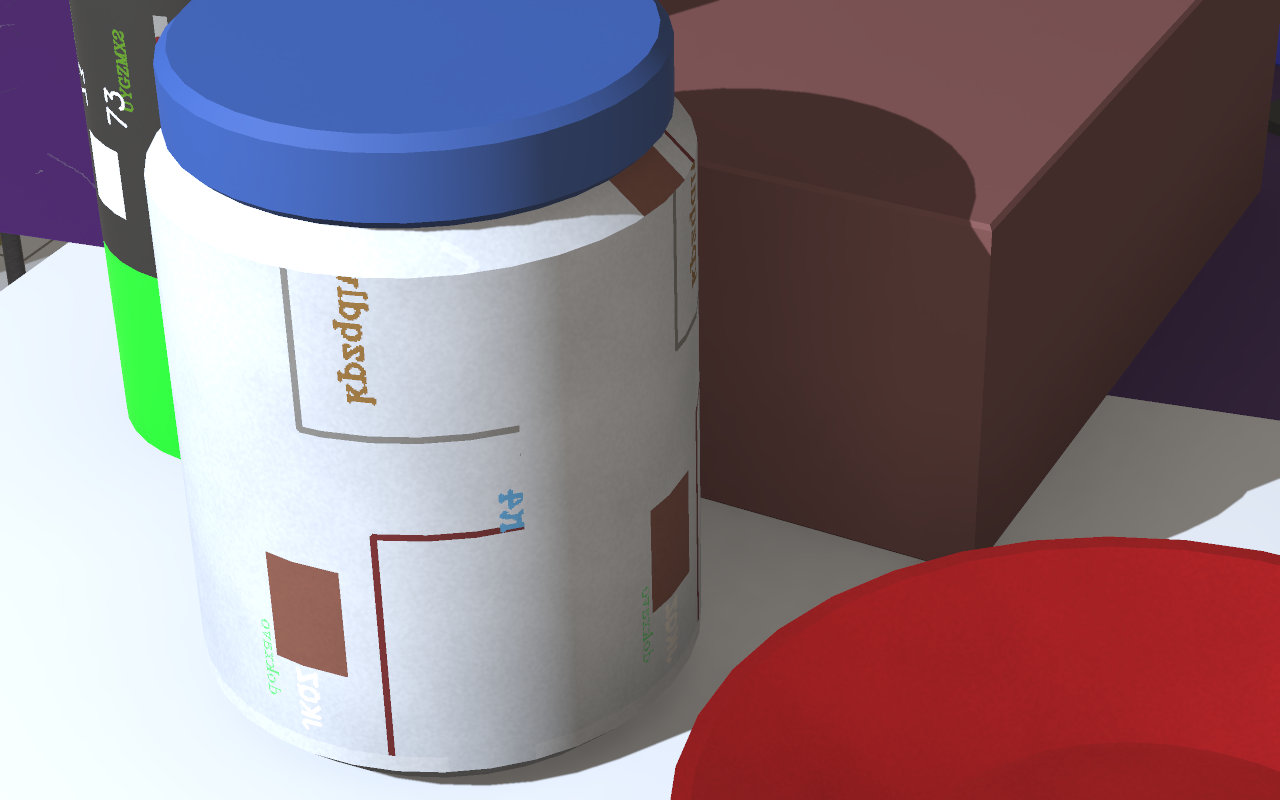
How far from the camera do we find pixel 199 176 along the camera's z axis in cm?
38.8

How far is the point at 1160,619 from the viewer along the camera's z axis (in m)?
0.44

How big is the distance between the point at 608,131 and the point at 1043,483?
15.4 cm

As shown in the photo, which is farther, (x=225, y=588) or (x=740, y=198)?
(x=740, y=198)

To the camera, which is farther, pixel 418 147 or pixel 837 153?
pixel 837 153

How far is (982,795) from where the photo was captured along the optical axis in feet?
1.38

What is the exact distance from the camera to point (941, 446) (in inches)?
18.33

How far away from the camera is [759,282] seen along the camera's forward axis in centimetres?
46.8

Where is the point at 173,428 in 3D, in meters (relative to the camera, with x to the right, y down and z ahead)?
(-0.090, 0.005, 0.512)

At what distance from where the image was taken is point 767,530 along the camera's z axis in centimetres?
49.0

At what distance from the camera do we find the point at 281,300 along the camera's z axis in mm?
383

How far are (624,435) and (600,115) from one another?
5.3 cm

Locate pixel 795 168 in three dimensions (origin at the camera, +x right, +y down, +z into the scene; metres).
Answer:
(0.027, -0.040, 0.459)

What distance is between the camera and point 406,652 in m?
0.41

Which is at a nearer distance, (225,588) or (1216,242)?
(225,588)

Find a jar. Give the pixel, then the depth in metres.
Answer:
(433, 367), 0.385 metres

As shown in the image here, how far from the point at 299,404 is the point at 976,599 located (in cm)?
12.0

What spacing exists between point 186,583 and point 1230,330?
0.22m
